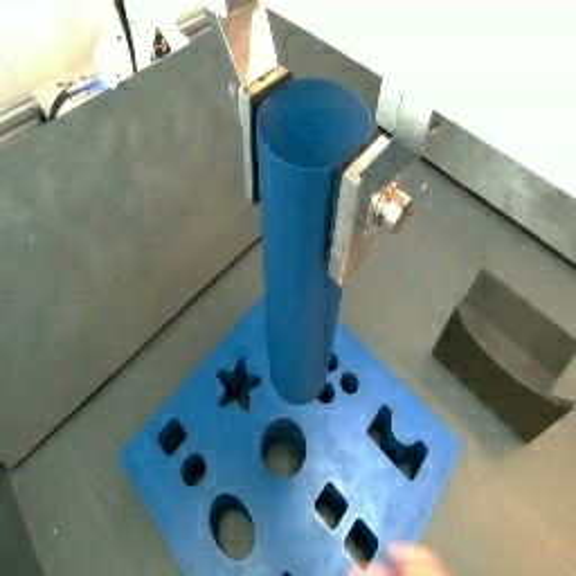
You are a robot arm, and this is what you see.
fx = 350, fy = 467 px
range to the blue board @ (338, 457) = 32.7 cm
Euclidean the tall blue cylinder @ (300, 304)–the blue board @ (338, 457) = 21.5 cm
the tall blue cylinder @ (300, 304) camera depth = 15.0 cm
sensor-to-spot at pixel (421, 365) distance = 41.8 cm
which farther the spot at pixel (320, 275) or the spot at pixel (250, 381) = the spot at pixel (250, 381)
